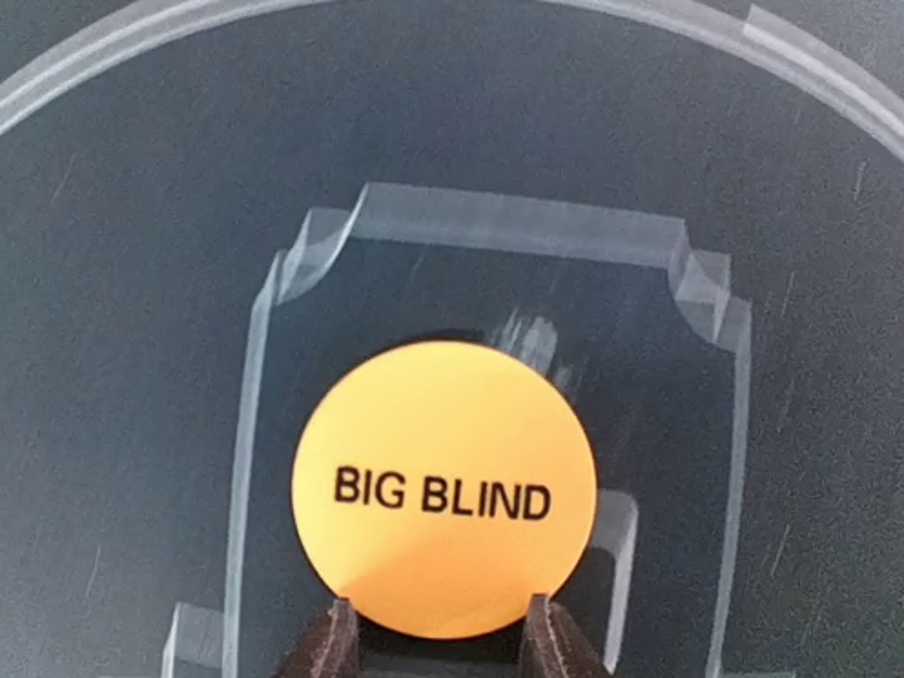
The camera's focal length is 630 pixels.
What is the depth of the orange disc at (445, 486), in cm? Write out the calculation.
Real size ≈ 4.9 cm
Edges: (322, 579), (564, 398)
Apparent size = √((564 − 322)² + (579 − 398)²) = 302 px
Depth = focal length × real size / apparent size = 630 × 4.9 / 302 = 10.2 cm
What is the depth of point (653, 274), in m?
0.107
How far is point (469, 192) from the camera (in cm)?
10.9
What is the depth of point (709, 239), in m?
0.108
